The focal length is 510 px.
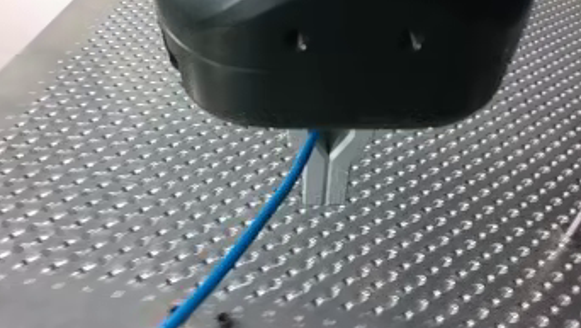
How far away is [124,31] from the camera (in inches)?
23.84

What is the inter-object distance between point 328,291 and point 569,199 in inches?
9.11

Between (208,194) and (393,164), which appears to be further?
(393,164)

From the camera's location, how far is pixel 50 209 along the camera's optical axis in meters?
0.39

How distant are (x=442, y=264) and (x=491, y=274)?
34 millimetres

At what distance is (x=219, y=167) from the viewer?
43.9cm

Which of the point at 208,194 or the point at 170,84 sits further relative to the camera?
the point at 170,84

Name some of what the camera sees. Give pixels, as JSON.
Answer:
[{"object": "blue cable", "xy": [240, 247]}]

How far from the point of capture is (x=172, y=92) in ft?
1.70

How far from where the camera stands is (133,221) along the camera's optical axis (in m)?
0.39

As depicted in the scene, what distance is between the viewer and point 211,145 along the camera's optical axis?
461 mm

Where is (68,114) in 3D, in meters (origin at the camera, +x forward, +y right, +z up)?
(0.480, -0.206, 0.046)

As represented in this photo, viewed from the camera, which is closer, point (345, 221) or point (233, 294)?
point (233, 294)

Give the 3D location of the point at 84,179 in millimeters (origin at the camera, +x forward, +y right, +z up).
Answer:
(419, -167, -12)

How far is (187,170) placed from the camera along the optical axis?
433 mm

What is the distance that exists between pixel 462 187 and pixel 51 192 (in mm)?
335

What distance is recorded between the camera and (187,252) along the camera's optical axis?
1.211ft

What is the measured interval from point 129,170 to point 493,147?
0.33 m
